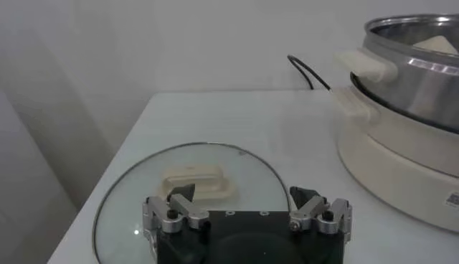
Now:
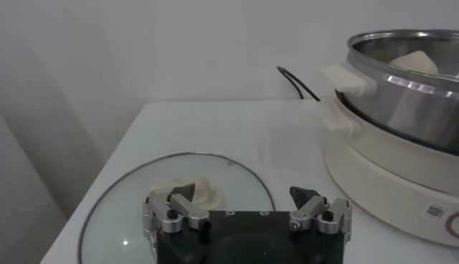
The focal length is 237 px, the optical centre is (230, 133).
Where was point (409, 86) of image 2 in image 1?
[432, 68]
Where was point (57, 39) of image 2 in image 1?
[66, 29]
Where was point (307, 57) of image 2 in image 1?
[318, 45]
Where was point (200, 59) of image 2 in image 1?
[209, 49]
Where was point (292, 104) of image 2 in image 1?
[303, 94]
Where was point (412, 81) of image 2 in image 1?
[436, 63]
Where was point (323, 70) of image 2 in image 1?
[339, 55]
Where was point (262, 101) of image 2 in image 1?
[271, 92]
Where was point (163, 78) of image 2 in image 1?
[172, 69]
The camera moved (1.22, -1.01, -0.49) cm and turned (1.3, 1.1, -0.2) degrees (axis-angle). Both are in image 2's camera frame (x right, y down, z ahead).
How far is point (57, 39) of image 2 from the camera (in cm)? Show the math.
Same point in image 1: (66, 29)
Lens distortion: small
With the camera's turn undone = (66, 29) rotated by (-1.3, -1.1, 0.2) degrees = (61, 33)
Parallax in y = 33 - 39 = -6 px, too small to triangulate
Estimated depth ≈ 56.9 cm
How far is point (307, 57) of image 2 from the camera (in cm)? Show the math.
Same point in image 1: (318, 45)
Lens distortion: small
With the camera's turn undone = (318, 45) rotated by (-1.3, -1.1, 0.2) degrees = (312, 52)
Parallax in x = 312 - 307 = 5 px, too small to triangulate
Estimated depth ≈ 61.8 cm
